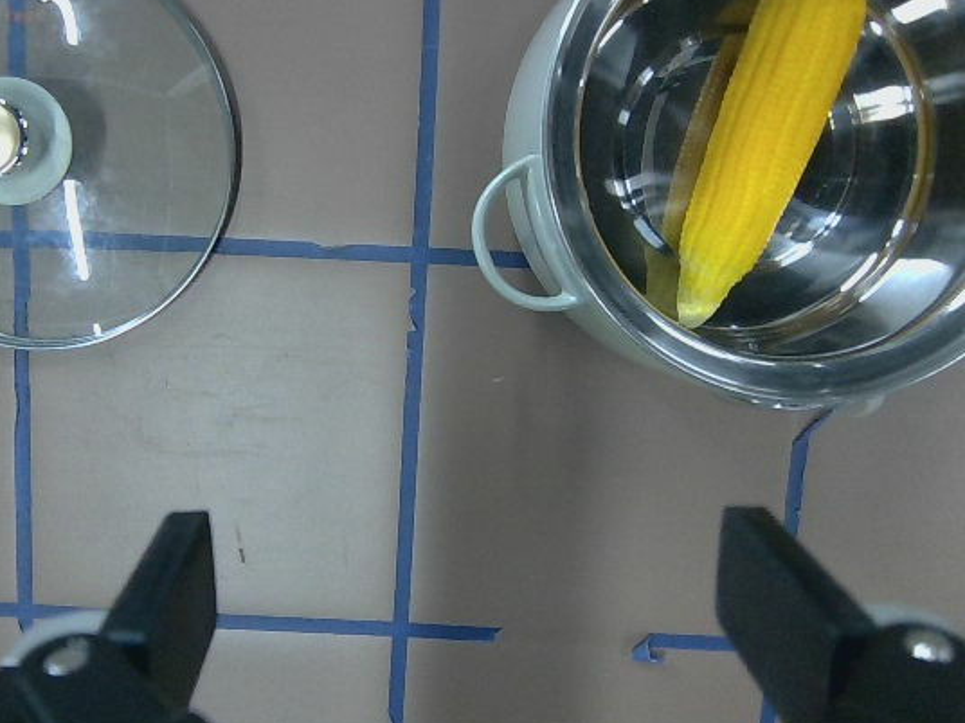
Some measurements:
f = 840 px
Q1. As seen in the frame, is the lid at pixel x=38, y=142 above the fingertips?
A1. yes

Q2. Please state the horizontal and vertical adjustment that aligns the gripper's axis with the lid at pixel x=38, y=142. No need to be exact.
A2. left by 8in, up by 3in

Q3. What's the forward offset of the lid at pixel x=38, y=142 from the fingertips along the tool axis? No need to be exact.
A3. ~12in

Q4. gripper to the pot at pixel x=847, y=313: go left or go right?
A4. right

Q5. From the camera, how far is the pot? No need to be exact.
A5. ~17in

